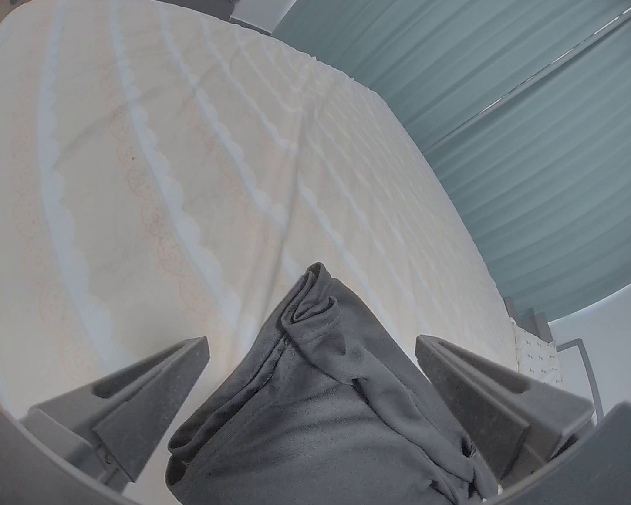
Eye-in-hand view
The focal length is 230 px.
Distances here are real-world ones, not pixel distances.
**How far apart, point to point, are point column 450, row 370 and point column 193, row 411? Roughly is fine. Use a full sentence.**
distance from point column 450, row 370 to point column 193, row 411 is roughly 13 cm

**Quick one: how much further out is point column 291, row 103 than point column 450, row 370? Roughly is fine. Use a full sentence.**
Relative to point column 450, row 370, point column 291, row 103 is further back by 26 cm.

**is point column 419, row 99 further away than 90 cm from cam
Answer yes or no.**
Yes

**Let me know the depth of point column 193, row 411. Roughly is fine. Use a full sentence.**
From where the picture was taken, point column 193, row 411 is about 10 cm away.

**Does the gap between the lens and point column 113, row 198 exceed 20 cm? Answer yes or no.**
No

**Does point column 454, row 53 or point column 178, row 328 sit farther from the camera? Use a full sentence.**
Of point column 454, row 53 and point column 178, row 328, the one with the larger depth is point column 454, row 53.

**What's the 3D distance point column 113, row 198 to point column 454, row 53? Roughly is fine. Use a full sentence.**
Going straight from point column 113, row 198 to point column 454, row 53 covers 177 cm.

